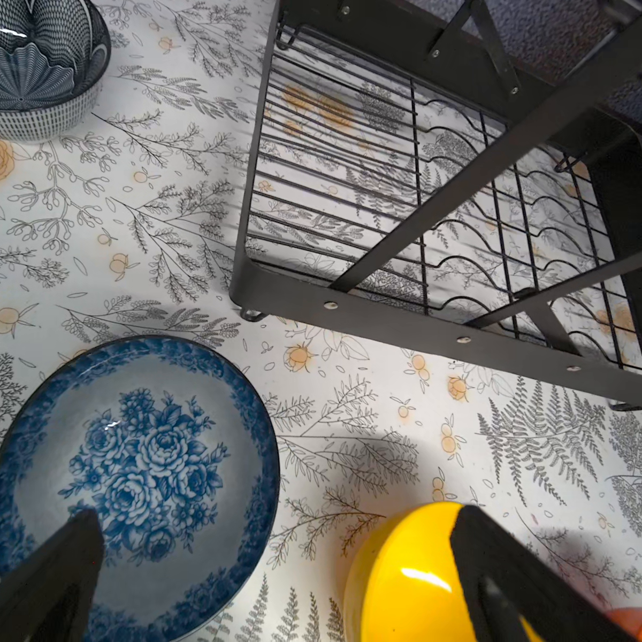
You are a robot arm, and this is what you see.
Operator: The blue floral bowl near <139, 462>, left of the hand or right of it? Answer in a sentence.
Robot: I'd say left.
Operator: remaining end effector advance to the blue floral bowl near <139, 462> in centimeters? A rough figure will do. Tell me briefly.
Robot: 8 centimeters from the fingertips.
